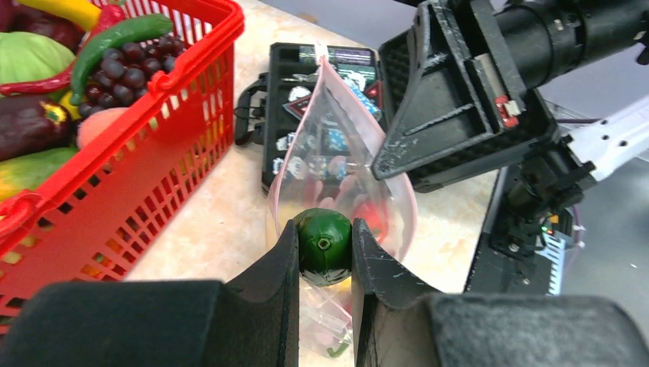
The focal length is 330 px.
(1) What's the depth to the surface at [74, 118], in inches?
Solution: Around 14 in.
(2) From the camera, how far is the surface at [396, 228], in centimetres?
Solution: Around 24 cm.
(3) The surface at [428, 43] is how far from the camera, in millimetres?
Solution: Around 217 mm.
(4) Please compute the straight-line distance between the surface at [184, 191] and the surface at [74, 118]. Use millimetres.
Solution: Around 154 mm.
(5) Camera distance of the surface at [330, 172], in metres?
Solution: Around 0.25 m.
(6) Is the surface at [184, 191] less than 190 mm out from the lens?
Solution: No.
